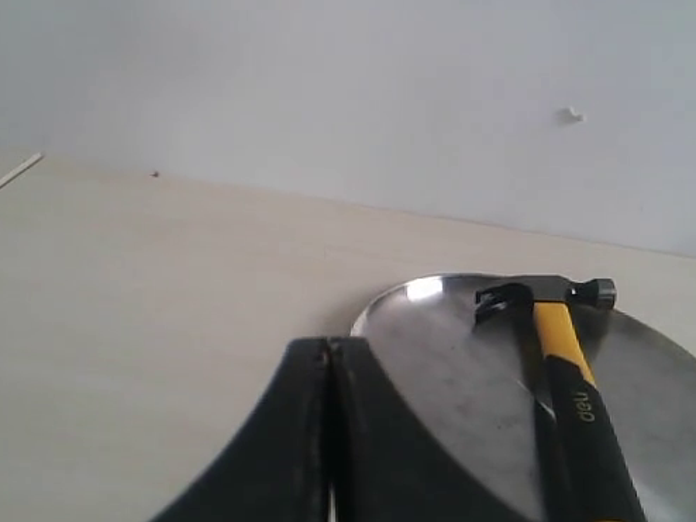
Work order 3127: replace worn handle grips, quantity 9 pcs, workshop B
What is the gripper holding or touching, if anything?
The gripper doesn't appear to be holding anything.

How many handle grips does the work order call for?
9 pcs

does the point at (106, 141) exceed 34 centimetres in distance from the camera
yes

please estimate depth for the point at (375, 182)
70.6 centimetres

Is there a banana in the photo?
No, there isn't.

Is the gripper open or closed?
The gripper looks closed, with its fingers together.

